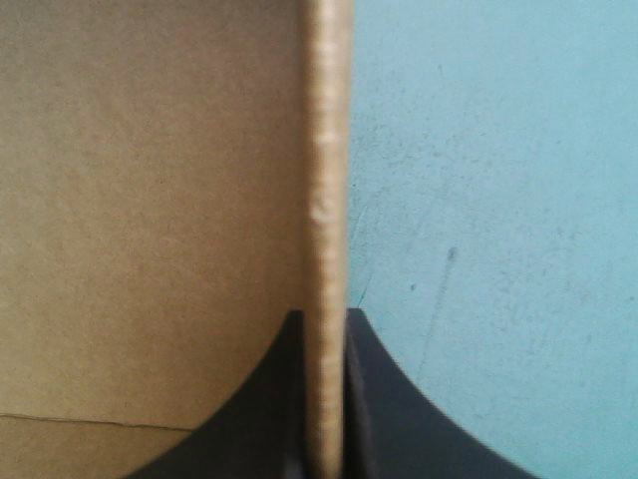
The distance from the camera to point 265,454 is 2.5 inches.
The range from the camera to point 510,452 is 13.4 inches.
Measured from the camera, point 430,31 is 15.3 inches away.
